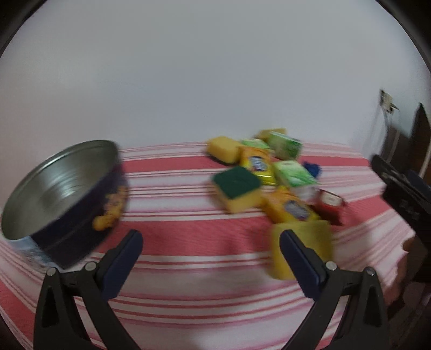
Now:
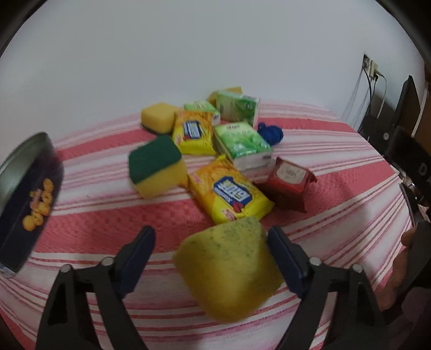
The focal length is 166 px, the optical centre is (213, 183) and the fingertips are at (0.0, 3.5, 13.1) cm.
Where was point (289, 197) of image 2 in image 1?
[332, 215]
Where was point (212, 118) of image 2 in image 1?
[270, 155]
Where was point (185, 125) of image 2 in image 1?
[251, 159]
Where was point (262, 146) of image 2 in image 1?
[309, 179]
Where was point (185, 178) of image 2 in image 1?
[260, 200]
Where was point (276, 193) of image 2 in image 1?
[323, 213]
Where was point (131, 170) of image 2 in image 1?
[224, 189]
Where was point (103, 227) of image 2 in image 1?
[191, 234]
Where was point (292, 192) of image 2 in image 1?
[333, 211]
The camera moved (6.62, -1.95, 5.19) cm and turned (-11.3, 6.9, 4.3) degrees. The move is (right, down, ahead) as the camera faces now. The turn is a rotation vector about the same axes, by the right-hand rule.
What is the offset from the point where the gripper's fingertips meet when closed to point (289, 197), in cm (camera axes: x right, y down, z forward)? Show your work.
Same point in image 1: (332, 215)
Lens distortion: too large to triangulate
Depth ~ 15.1 cm
Right of the camera ~ 7.6 cm
Down from the camera ~ 1.4 cm
From the fingertips = (right, down, depth) - fingertips = (7.6, 1.4, 15.1) - (0.0, 3.5, 13.1) = (7.6, -2.1, 2.0) cm
Between the fingers? no
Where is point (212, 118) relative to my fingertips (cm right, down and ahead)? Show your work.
Same point in image 1: (270, 155)
Lens distortion: too large to triangulate
Depth ~ 23.7 cm
Right of the camera ~ -0.1 cm
Down from the camera ~ -9.9 cm
From the fingertips = (right, down, depth) - fingertips = (-0.1, -9.9, 23.7) - (0.0, 3.5, 13.1) = (-0.1, -13.4, 10.6) cm
Between the fingers? no
